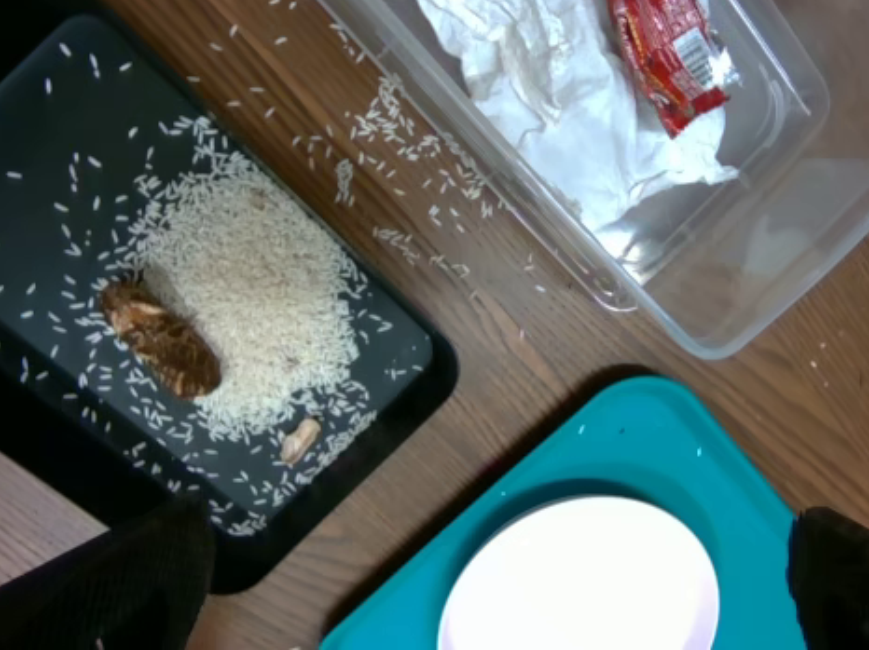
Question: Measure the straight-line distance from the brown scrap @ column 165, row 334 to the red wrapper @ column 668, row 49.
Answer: The distance is about 29.5 cm.

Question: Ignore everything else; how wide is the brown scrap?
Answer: Best guess: 2.7 cm.

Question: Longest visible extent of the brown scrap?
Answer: About 7.4 cm, I think.

